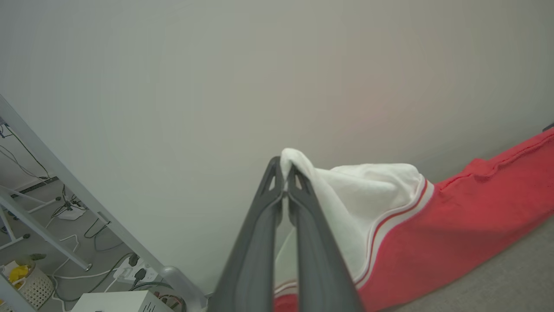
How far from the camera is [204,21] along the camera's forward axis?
0.296m

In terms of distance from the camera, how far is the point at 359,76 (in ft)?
1.226

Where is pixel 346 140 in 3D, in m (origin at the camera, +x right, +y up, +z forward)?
(0.141, 0.015, 0.426)

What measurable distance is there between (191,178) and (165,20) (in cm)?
26.1

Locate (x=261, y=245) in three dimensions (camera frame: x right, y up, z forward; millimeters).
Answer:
(-5, -29, 62)

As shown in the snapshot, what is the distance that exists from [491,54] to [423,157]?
0.244m

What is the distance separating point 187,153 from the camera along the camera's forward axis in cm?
37.6

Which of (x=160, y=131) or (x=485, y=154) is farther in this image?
(x=485, y=154)

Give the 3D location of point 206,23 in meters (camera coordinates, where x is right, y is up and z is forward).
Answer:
(-0.101, 0.177, 0.297)

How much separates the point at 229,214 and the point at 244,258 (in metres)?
0.423

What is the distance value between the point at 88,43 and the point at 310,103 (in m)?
0.342

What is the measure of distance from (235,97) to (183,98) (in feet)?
0.265

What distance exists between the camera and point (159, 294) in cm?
66.1

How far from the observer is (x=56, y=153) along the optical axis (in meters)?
0.334

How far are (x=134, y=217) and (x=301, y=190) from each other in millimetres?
463

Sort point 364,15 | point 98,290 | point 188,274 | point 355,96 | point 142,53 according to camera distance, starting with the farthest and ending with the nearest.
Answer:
point 98,290
point 188,274
point 355,96
point 364,15
point 142,53

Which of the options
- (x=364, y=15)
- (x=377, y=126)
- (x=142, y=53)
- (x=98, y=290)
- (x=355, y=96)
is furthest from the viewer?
(x=98, y=290)

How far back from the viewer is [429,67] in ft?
1.282

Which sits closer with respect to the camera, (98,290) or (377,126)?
(377,126)

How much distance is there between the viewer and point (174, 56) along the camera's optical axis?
0.307 m

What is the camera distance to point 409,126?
0.440 meters

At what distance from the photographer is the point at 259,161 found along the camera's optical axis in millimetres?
409

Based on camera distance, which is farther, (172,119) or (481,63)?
(481,63)
